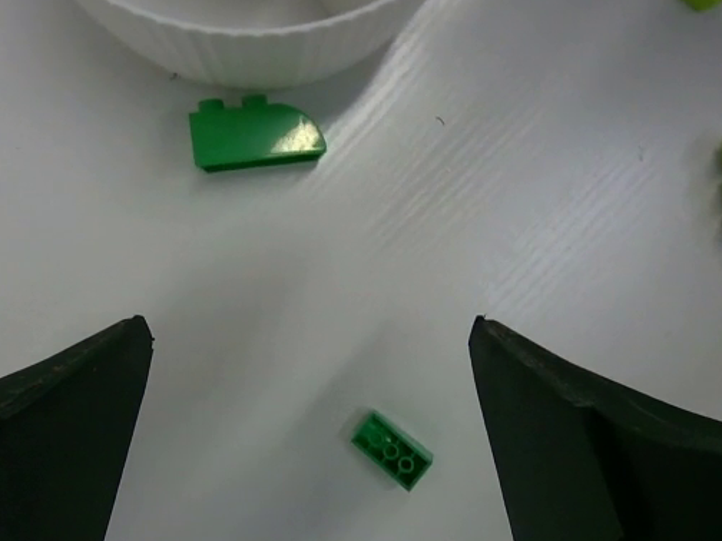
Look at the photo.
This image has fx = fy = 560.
To reach the rounded brick at (254,136) starting at the small green brick at (390,450), which would be the wrong way to move in the image, left or right?
[A] left
[B] right
B
A scan reads the image's pixels row by row starting from the top. Which does it reach first, the rounded brick at (254,136) or the small green brick at (390,450)?
[A] the rounded brick
[B] the small green brick
A
Reading this photo left to right like a line of text, which comes first, the rounded brick at (254,136) or the small green brick at (390,450)?
[A] the small green brick
[B] the rounded brick
B
